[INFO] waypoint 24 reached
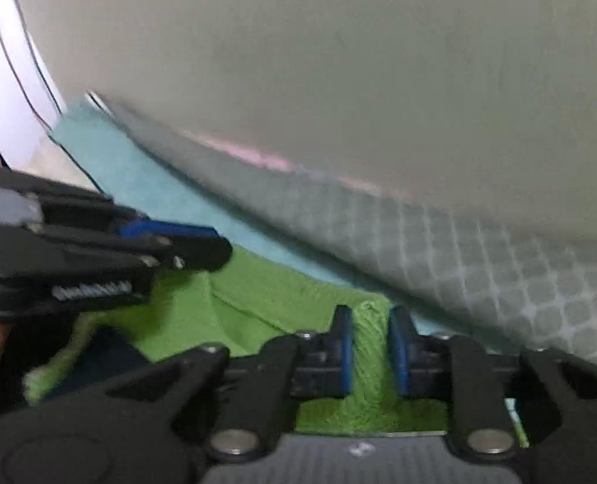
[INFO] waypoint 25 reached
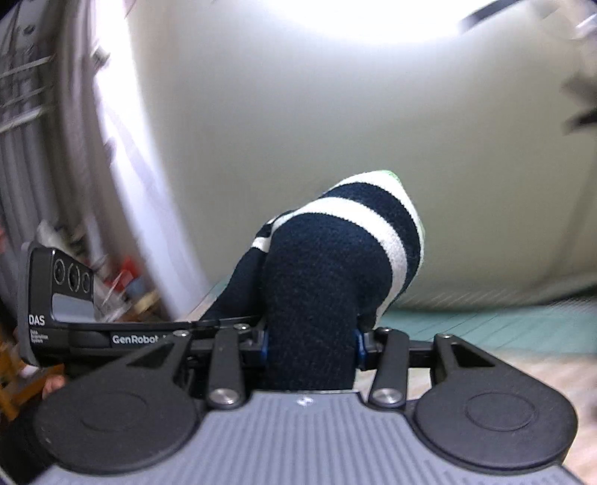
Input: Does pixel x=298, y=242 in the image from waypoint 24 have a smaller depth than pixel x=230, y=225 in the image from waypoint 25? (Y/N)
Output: Y
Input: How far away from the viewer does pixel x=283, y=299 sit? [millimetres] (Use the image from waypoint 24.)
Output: 195
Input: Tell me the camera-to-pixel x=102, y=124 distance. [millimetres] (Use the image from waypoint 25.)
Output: 619
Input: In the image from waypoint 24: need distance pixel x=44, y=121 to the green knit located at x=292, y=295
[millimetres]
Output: 675
